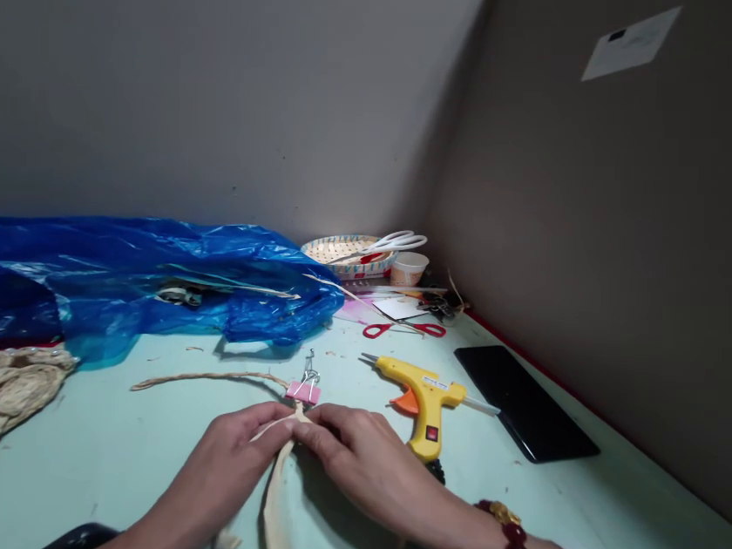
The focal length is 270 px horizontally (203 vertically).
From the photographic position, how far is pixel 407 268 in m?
0.490

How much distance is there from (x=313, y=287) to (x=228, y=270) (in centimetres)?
15.3

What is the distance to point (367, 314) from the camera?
1.415 ft

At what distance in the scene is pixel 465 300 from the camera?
478 millimetres

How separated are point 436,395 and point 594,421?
0.548 ft

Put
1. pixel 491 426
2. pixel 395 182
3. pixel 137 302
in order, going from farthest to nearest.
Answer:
1. pixel 395 182
2. pixel 137 302
3. pixel 491 426

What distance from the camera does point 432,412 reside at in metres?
0.261

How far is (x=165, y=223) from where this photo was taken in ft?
1.186

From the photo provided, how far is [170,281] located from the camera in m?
0.398

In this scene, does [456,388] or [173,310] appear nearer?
[456,388]

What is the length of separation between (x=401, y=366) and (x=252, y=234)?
1.096 feet

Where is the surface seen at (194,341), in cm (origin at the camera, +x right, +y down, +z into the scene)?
(-22.7, 11.8, 34.0)

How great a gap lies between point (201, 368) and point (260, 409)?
5.28 inches

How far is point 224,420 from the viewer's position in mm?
192

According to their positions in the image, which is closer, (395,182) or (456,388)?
(456,388)

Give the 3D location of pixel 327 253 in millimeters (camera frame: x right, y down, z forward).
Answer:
(-78, -56, 539)

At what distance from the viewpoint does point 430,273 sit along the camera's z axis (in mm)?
560

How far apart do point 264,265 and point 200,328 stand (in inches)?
6.30

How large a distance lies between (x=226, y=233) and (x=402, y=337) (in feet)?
1.071

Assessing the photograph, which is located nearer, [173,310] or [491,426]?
[491,426]

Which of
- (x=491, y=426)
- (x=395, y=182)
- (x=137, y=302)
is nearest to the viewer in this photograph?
(x=491, y=426)

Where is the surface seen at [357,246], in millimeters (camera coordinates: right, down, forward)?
(-19, -74, 563)

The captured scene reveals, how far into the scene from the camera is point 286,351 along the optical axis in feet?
1.126
